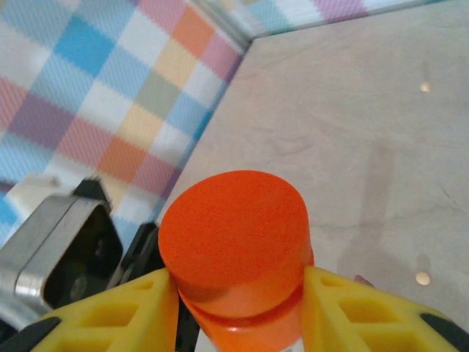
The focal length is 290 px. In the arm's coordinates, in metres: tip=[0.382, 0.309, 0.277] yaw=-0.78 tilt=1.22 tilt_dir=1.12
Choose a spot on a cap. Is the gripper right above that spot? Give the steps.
Cap: pixel (234, 220)
Going straight down, the gripper lands at: (235, 285)
Gap right in the picture ≈ 0.009 m
Gap up in the picture ≈ 0.017 m
Picture right, in the arm's axes = (cos(yaw), sin(yaw)) = (cos(-0.78), sin(-0.78)) = (0.711, -0.703)
Picture up, in the arm's axes = (-sin(yaw), cos(yaw)) = (0.703, 0.711)
Move = gap right × picture right + gap up × picture up = 0.009 × (0.711, -0.703) + 0.017 × (0.703, 0.711) = (0.018, 0.006) m
New position = tip + move = (0.382, 0.309) + (0.018, 0.006) = (0.400, 0.315) m
Distance to move = √(0.018² + 0.006²) = 0.019 m
Lined up (within 0.02 m)? 0.019 < 0.02, so yes
